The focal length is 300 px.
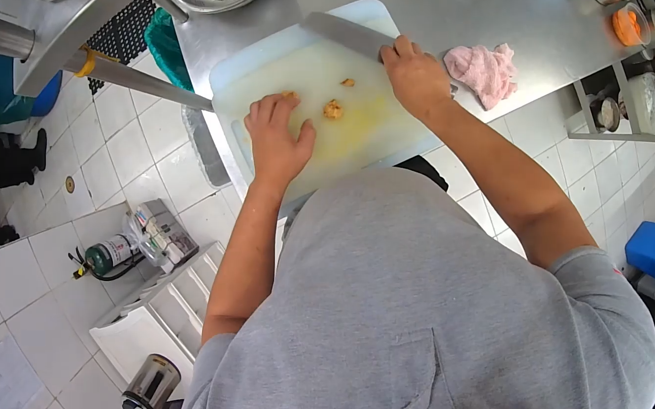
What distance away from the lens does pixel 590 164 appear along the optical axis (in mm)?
1434

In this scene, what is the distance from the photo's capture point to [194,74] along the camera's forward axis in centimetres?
57.3

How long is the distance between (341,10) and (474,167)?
40.1 centimetres

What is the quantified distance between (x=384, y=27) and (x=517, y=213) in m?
0.422

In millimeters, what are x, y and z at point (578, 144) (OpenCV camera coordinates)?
(1590, -362, 1418)

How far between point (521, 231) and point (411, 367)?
0.279m

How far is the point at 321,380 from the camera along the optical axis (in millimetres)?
197

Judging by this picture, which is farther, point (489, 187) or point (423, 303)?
point (489, 187)

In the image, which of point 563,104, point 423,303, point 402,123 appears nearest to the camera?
point 423,303

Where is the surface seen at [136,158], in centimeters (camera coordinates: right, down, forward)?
(-108.7, -23.1, 144.4)

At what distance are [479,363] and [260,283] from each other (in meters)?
0.331

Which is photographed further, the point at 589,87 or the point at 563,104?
the point at 563,104

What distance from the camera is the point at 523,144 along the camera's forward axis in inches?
56.18

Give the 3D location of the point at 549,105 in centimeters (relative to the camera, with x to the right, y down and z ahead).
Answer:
(125.2, -55.4, 131.7)

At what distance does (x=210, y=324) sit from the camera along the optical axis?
39.8 cm

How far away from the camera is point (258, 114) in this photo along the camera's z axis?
472mm

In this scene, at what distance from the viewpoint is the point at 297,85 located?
54.2 cm

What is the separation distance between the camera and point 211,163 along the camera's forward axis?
1018mm

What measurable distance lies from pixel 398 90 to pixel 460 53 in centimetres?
21.0

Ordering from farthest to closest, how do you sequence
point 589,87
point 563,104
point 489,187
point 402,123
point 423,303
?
point 563,104 > point 589,87 > point 402,123 > point 489,187 > point 423,303

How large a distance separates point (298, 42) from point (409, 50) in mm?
226

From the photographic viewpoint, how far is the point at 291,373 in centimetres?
20.5
